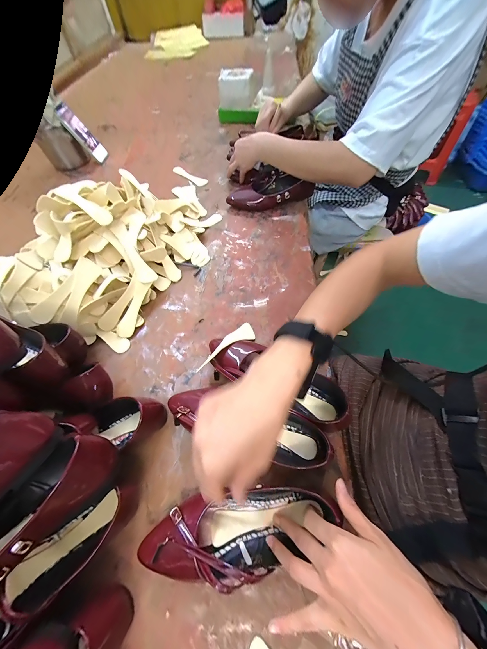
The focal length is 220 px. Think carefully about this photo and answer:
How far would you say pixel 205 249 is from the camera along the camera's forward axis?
1.779 ft

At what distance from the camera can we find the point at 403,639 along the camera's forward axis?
171mm

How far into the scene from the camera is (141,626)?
10.28 inches

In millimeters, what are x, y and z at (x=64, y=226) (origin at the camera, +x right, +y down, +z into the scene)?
(-329, -180, 408)

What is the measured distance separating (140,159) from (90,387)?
33.71 inches

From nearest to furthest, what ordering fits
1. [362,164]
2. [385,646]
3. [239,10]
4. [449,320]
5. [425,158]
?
[385,646] → [449,320] → [362,164] → [425,158] → [239,10]

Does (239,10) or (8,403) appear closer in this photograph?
(8,403)

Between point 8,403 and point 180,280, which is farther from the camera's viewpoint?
point 180,280

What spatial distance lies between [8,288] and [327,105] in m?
1.677

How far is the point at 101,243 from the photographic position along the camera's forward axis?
1.447 feet

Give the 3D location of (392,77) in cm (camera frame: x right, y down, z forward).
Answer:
(27.5, -45.5, 41.0)

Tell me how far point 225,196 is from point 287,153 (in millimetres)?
208

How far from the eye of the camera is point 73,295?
0.394 m

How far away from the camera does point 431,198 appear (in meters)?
1.687

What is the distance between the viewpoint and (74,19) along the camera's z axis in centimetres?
121.4

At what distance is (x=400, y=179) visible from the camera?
649 mm

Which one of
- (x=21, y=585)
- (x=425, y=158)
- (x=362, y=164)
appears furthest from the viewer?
(x=425, y=158)

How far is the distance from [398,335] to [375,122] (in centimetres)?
40.8

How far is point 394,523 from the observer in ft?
1.041

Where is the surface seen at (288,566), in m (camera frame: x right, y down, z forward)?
(0.048, 0.257, 0.236)

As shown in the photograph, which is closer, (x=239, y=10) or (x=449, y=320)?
(x=449, y=320)

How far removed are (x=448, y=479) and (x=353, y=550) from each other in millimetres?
161

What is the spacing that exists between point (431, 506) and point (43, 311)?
0.646 meters
